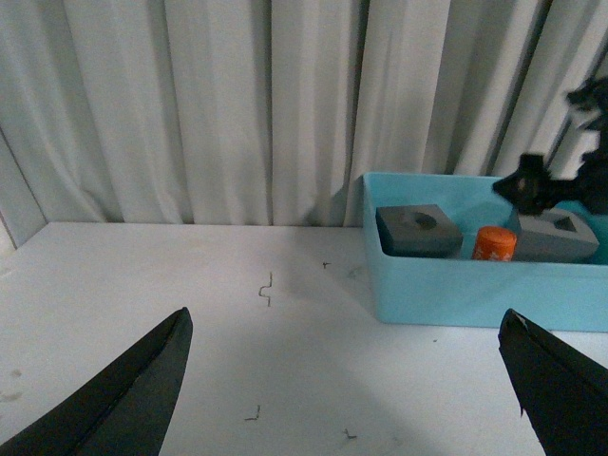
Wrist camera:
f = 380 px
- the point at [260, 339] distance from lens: 44.1 centimetres
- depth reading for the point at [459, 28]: 49.5 centimetres
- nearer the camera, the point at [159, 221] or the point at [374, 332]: the point at [374, 332]
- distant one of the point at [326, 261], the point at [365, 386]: the point at [326, 261]
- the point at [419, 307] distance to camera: 44.1 centimetres
